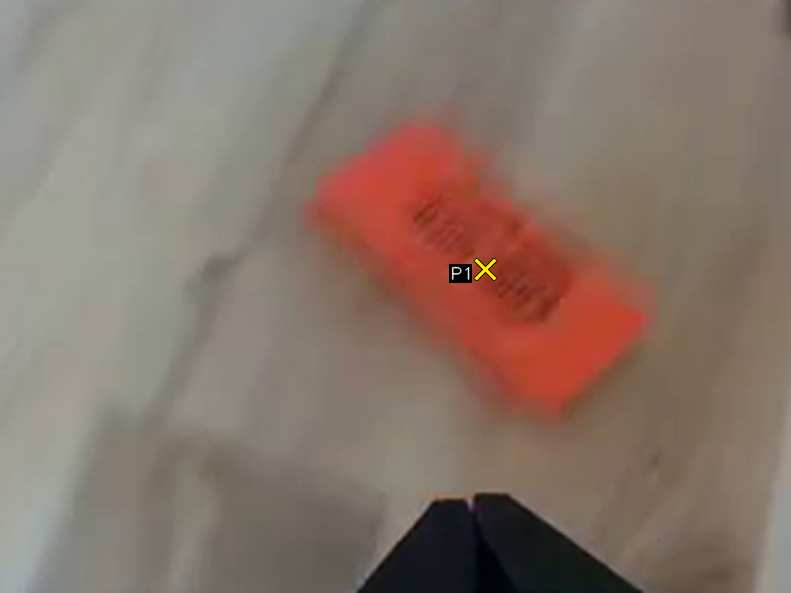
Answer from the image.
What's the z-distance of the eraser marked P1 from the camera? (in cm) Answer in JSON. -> {"result_cm": 13.4}
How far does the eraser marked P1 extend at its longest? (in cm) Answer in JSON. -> {"result_cm": 4.8}
